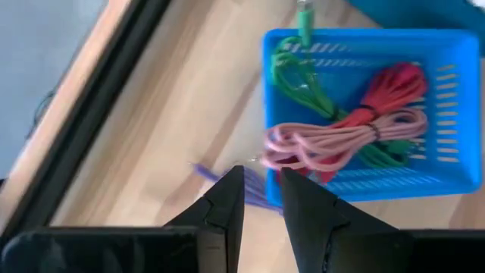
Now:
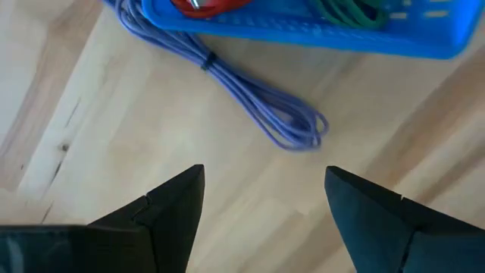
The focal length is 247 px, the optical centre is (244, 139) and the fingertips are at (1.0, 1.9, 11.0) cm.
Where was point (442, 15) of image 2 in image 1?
[453, 161]
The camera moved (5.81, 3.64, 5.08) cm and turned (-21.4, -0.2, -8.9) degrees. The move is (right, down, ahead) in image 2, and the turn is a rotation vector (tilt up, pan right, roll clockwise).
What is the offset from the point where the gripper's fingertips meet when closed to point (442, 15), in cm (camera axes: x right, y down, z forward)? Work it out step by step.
Match in image 1: (453, 161)
Lens distortion: small
Without the rotation = (453, 161) rotated by (21.4, 0.2, 8.9) degrees = (458, 101)
Parallax in y = 101 - 15 = 86 px
Pixels from centre = 101 - 139 = -38 px
Depth = (focal length * move down - pixels from centre * move ahead) / parallax = (247 * 3.64 - (-38) * 5.08) / 86 = (899.08 - (-193.04)) / 86 = 1092.12 / 86 = 12.7 cm
Right of the camera ≈ 10.4 cm
Down from the camera ≈ -6.5 cm
From the fingertips = (right, down, depth) - fingertips = (10.4, -6.5, 12.7) - (1.0, 1.9, 11.0) = (9.4, -8.4, 1.7) cm
If I closed now, would that point be between the fingertips? no
